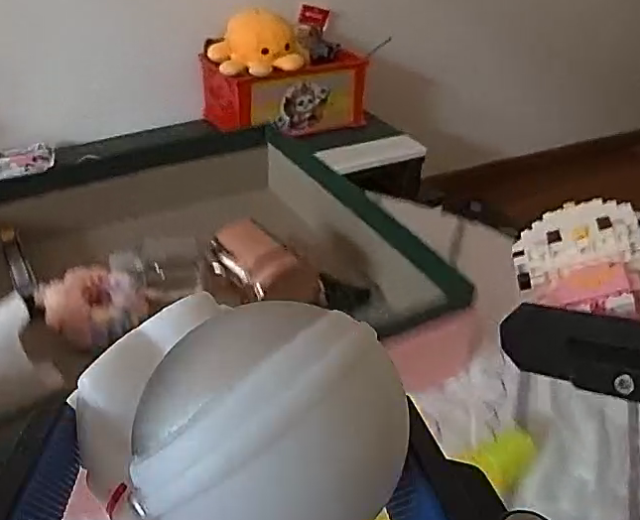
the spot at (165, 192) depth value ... 43.6 centimeters
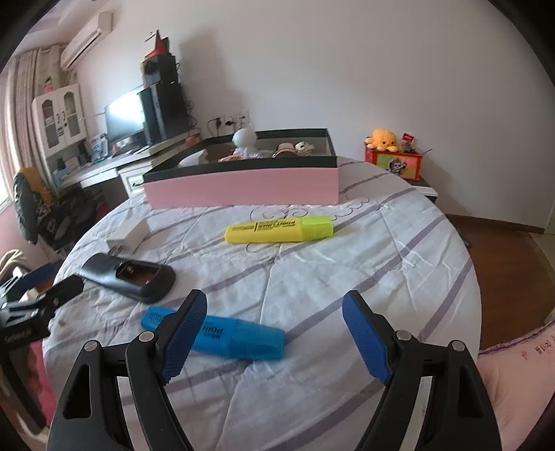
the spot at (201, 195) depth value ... 27.1 centimeters
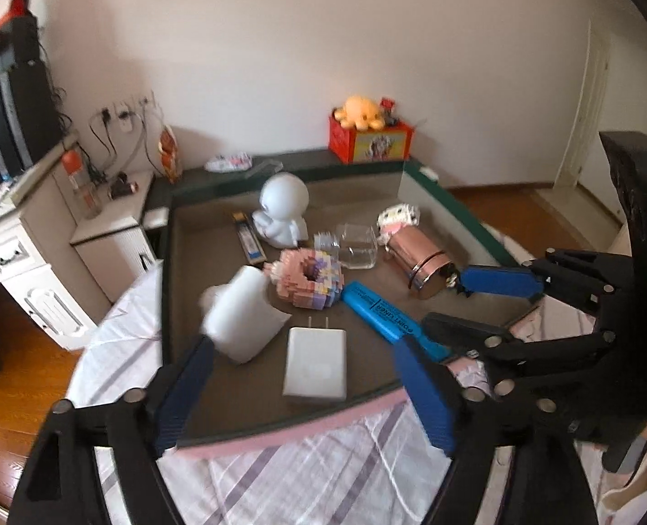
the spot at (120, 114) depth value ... 75.7 centimeters
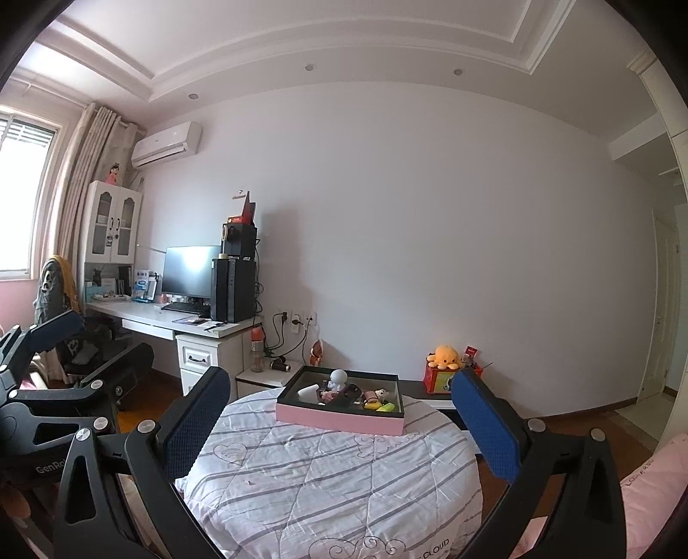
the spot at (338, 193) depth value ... 164.5 centimeters
